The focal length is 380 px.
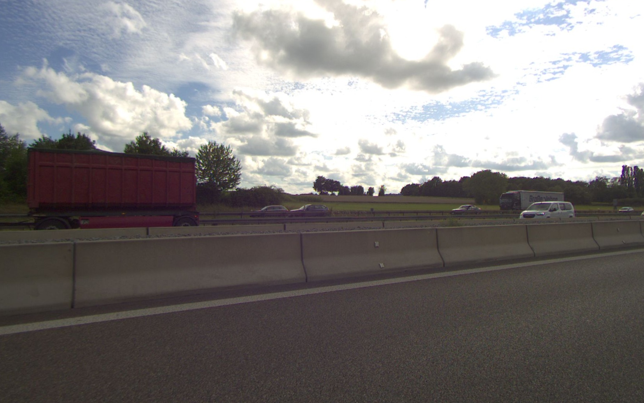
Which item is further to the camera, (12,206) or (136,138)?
(136,138)

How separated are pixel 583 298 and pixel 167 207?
55.5 ft

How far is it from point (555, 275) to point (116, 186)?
54.0 ft

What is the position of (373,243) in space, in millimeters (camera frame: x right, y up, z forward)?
(1046, -827, 7850)

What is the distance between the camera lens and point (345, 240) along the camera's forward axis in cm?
748

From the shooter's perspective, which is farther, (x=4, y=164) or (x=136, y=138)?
(x=136, y=138)

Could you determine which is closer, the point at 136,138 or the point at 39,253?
the point at 39,253

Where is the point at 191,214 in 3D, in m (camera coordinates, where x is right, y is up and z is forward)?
(-6.33, -0.60, 18.36)

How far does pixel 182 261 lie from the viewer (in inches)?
232

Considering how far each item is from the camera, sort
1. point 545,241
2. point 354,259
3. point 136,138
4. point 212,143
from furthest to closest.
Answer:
1. point 212,143
2. point 136,138
3. point 545,241
4. point 354,259

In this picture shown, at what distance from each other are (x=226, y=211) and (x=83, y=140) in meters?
31.8

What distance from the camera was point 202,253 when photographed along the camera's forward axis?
237 inches

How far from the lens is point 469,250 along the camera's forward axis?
9.26m

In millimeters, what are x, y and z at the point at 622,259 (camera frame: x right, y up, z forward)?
(7449, -1380, 9702)

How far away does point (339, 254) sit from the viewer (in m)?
7.41

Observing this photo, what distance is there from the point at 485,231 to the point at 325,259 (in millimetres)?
4828

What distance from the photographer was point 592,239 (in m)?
12.4

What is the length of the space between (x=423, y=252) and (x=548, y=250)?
15.6 feet

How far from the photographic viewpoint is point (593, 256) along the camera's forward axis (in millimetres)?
10043

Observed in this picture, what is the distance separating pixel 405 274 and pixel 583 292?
2.85m

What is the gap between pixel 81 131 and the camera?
41587 mm

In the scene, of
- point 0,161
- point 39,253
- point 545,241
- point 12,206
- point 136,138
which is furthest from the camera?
point 136,138

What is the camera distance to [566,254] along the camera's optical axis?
10.4 metres
